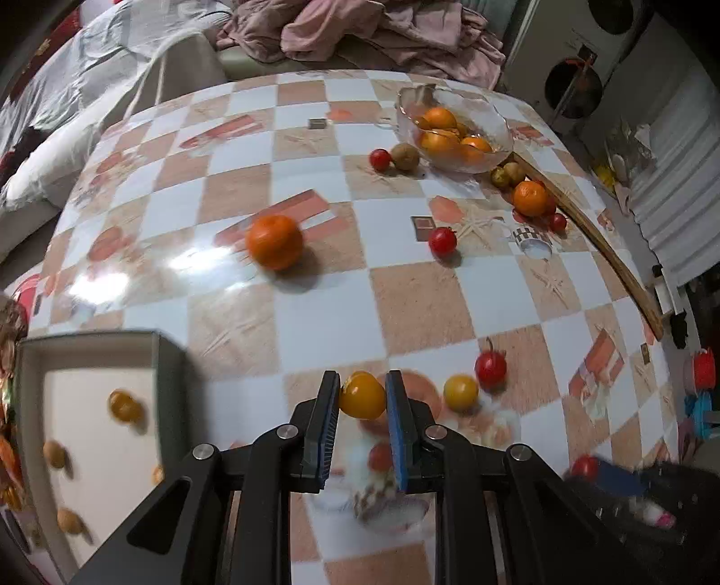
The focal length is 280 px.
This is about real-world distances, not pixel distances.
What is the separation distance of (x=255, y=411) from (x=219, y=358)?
0.136 ft

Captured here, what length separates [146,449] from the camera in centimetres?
12.6

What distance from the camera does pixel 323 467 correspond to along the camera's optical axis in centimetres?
6.6

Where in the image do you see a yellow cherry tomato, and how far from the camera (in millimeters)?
(362,396), 109 millimeters

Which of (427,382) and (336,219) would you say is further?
(336,219)

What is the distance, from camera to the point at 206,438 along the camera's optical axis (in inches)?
5.53

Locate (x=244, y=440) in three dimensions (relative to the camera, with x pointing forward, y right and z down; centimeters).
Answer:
(14.4, -7.2, 8.1)

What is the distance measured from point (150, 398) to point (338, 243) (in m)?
0.177

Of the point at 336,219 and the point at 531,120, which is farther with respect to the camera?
the point at 531,120

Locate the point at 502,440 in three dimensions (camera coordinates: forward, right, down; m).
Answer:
(0.158, 0.096, 0.091)

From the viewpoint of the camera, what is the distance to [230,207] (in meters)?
0.204

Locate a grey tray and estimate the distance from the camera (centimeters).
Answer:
[167, 355], 13.5 centimeters

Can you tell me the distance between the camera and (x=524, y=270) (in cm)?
21.1

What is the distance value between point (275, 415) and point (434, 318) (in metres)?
0.121

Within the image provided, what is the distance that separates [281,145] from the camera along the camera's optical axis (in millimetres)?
238

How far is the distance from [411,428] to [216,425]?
0.427 ft

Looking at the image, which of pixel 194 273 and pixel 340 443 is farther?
pixel 194 273

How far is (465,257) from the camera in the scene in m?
0.207

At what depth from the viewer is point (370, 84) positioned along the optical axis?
0.988ft
